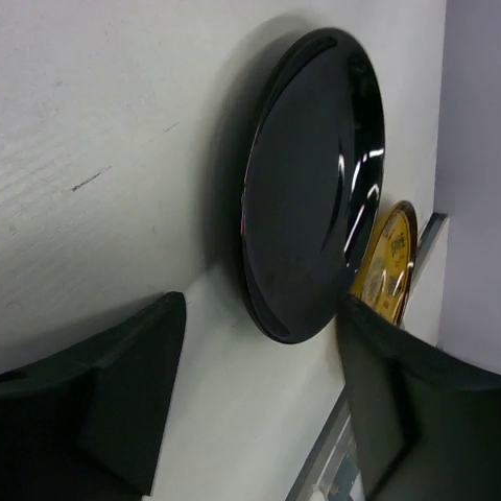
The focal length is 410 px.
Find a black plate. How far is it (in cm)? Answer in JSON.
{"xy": [313, 177], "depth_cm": 19.8}
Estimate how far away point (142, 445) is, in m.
0.10
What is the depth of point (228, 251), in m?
0.16
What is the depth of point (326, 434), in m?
0.33
